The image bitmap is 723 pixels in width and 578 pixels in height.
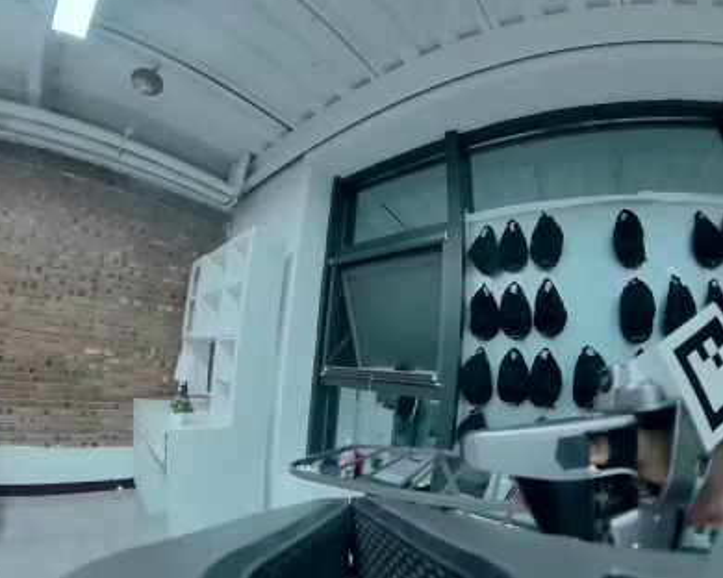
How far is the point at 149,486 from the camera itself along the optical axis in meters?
1.23

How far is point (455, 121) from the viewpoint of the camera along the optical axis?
5.274 feet

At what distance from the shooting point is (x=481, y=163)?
1698mm

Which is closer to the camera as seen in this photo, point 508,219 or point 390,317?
point 508,219

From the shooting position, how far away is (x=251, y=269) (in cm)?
155.5

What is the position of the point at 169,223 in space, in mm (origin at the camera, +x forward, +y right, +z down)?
(2175, -1637, -645)

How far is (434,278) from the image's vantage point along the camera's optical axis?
1657 mm

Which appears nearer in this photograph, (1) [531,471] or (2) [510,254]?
(1) [531,471]

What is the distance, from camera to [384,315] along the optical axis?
186.1cm

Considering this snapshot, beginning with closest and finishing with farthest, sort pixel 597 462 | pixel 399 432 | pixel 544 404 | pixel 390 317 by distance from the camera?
pixel 597 462 → pixel 544 404 → pixel 399 432 → pixel 390 317

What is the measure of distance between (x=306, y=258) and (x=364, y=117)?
0.99 m

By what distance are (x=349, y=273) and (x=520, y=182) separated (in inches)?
48.19

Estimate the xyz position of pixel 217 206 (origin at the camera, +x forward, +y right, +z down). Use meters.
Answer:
(2.509, -1.336, -0.831)

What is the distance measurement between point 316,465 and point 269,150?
2.51 meters

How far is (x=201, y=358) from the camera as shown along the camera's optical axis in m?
2.06

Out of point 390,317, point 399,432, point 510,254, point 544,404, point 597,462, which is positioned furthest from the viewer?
point 390,317

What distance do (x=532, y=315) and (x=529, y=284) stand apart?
161 millimetres

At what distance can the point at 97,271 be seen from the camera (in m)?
1.65

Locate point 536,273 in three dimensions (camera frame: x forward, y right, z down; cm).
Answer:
(126.2, 84.1, -10.7)

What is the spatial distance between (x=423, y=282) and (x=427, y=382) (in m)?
0.63

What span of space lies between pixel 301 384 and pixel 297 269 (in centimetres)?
75.2

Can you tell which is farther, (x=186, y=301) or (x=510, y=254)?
(x=186, y=301)

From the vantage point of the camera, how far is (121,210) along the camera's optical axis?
185.1 cm
